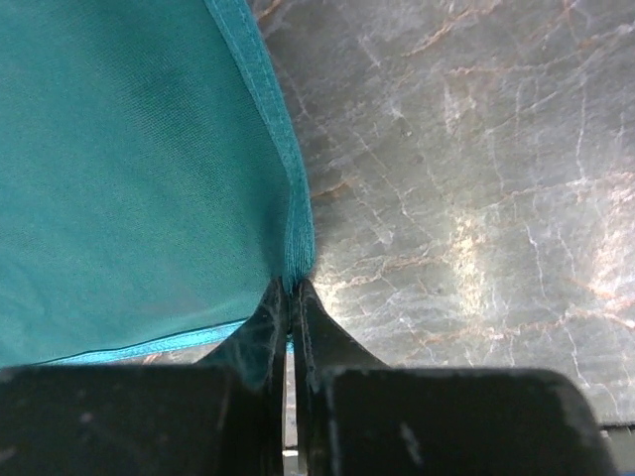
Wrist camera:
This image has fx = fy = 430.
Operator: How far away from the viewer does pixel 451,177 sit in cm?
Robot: ~11.9 cm
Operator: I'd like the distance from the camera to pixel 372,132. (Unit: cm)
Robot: ~11.0 cm
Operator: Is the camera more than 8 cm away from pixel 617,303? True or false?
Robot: True
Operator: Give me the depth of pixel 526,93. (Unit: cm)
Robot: ~10.3 cm
